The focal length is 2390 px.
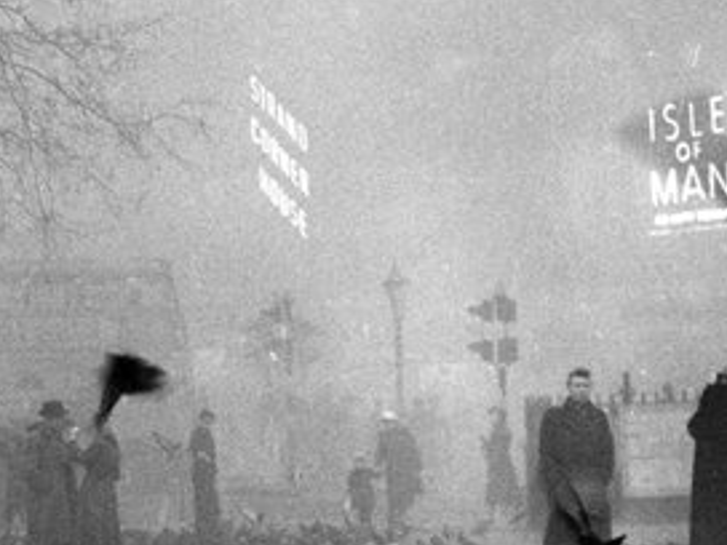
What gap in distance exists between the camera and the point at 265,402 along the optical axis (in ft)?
207

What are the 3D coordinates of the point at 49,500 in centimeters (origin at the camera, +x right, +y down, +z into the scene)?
(-283, 206, 2152)

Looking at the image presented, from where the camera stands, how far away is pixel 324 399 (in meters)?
61.6

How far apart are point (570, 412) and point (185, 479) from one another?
29977mm

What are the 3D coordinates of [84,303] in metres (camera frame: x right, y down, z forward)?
(-6.26, 0.69, 53.35)

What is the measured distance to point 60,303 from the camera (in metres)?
53.1

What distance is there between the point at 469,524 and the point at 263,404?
27.6m

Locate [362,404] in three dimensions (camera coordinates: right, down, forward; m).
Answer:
(-0.05, 3.97, 71.93)

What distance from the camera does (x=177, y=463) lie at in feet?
156

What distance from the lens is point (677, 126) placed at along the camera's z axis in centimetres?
5336

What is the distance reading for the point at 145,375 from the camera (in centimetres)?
4909

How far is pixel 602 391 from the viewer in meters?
73.4

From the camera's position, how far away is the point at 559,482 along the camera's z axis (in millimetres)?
18644

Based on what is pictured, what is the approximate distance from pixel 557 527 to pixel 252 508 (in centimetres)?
2753

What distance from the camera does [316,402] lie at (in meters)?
62.3
